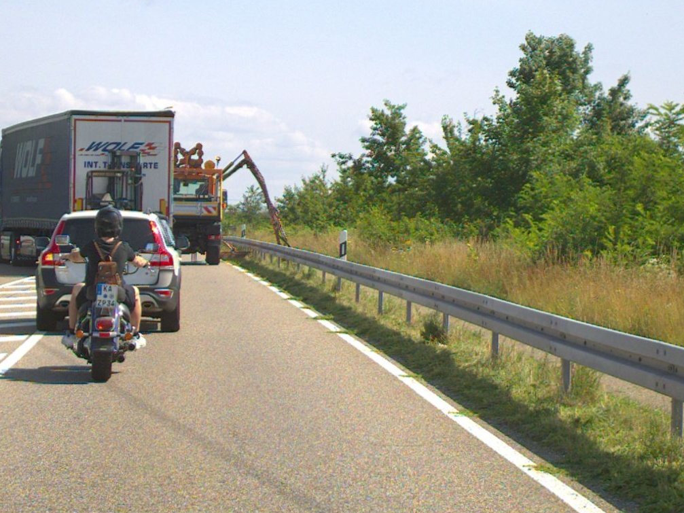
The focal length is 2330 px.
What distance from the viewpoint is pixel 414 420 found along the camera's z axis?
1723 centimetres

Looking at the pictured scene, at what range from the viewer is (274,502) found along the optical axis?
1221 centimetres

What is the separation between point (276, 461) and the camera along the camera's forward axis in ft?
46.7

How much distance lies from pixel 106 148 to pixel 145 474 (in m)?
43.5

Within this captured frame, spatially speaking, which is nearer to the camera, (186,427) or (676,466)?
(676,466)

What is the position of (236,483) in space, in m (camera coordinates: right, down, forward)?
(-0.59, 1.26, 12.98)

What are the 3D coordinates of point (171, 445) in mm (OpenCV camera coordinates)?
(-1102, 1212, 15006)

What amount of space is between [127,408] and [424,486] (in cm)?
544

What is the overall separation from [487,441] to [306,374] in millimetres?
6444

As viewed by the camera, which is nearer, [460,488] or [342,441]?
[460,488]

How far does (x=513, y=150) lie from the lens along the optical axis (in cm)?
7325

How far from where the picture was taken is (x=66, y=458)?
14283 mm

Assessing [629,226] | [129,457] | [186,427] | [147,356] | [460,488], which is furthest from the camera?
[629,226]

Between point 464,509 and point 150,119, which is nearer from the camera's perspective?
point 464,509

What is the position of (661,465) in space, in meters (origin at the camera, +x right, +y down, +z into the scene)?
(1.82, 1.19, 13.34)

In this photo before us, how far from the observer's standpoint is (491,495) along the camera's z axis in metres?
12.6

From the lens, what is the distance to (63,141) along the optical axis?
61.5 meters

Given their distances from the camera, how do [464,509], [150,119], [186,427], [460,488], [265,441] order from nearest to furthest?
1. [464,509]
2. [460,488]
3. [265,441]
4. [186,427]
5. [150,119]

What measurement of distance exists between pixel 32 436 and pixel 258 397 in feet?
12.2

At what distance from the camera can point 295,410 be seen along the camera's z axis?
1803cm

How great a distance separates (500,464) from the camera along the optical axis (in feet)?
46.6

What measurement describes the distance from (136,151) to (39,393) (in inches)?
1477

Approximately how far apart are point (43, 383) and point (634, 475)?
827 centimetres
